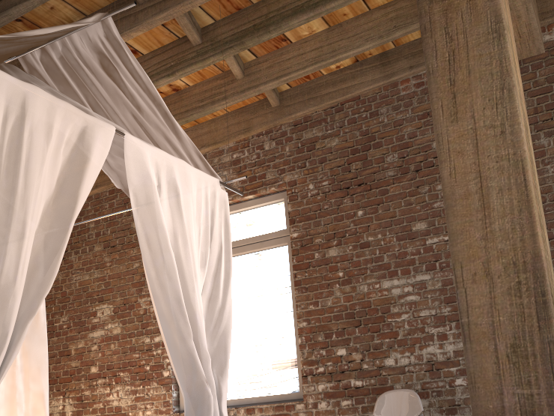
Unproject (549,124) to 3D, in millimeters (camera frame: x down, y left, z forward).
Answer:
(-586, -1936, 4751)

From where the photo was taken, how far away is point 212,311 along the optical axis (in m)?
3.46

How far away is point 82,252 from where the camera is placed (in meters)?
6.66

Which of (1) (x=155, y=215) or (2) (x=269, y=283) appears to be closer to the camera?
(1) (x=155, y=215)

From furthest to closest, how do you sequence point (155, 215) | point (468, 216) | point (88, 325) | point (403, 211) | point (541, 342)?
point (88, 325)
point (403, 211)
point (155, 215)
point (468, 216)
point (541, 342)

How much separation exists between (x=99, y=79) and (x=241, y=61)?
2000 mm

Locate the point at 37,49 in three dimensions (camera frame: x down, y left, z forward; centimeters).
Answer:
(-79, 121, 344)

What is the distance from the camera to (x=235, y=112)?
6.07m

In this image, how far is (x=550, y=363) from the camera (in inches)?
77.3

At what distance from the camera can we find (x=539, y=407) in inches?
76.6

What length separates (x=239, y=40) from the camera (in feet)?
15.4

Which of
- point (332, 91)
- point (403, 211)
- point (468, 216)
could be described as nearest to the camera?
point (468, 216)

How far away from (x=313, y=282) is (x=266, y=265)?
21.4 inches

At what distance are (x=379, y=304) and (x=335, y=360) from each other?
1.85 ft

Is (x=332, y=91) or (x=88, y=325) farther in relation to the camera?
(x=88, y=325)

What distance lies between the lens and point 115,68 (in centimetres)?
344

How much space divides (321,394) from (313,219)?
1429 mm

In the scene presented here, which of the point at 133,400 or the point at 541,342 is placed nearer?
the point at 541,342

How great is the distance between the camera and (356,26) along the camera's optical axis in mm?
4966

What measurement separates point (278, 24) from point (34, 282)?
8.93ft

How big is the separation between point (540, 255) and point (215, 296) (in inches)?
73.4

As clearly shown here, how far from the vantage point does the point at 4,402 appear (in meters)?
4.23

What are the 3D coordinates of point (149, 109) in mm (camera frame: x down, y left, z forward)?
(-512, 670, 3540)
